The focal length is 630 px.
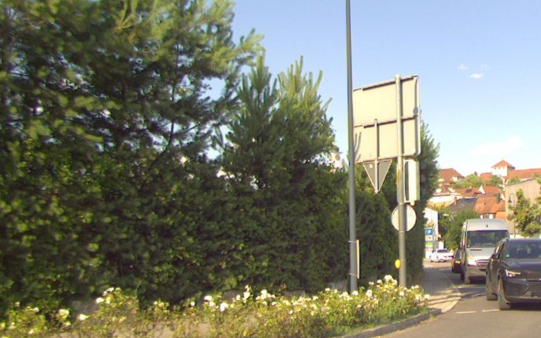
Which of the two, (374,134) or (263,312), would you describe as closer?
(263,312)

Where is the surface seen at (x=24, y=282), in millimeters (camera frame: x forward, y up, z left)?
(9380, -1565, 3405)

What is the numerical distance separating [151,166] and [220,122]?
145 cm

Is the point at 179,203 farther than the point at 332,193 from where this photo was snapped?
No

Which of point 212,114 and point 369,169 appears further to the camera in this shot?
point 369,169

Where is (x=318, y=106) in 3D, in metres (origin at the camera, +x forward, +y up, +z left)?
(15.36, 1.45, -1.19)

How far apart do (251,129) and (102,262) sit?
12.1 feet

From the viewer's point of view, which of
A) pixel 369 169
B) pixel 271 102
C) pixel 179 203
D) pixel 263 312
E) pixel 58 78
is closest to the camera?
pixel 263 312

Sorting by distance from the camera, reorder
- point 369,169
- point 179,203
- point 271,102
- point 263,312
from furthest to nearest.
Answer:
point 369,169 → point 271,102 → point 179,203 → point 263,312

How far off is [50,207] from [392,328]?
214 inches

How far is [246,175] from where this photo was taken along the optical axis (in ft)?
41.0

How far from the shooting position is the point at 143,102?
10.5 metres

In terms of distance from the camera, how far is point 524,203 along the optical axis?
193ft

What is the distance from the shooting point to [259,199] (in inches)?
514

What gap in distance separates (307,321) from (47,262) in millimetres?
4070

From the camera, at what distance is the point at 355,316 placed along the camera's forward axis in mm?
9656

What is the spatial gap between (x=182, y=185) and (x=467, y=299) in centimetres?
846

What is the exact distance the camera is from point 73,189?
9799 mm

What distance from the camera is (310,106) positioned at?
46.4 feet

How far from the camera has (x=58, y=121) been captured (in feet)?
30.5

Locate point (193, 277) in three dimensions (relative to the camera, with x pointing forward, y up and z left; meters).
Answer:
(11.49, -1.89, 1.35)

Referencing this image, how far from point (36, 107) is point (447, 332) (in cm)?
722

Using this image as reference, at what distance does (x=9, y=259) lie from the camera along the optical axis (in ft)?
30.8
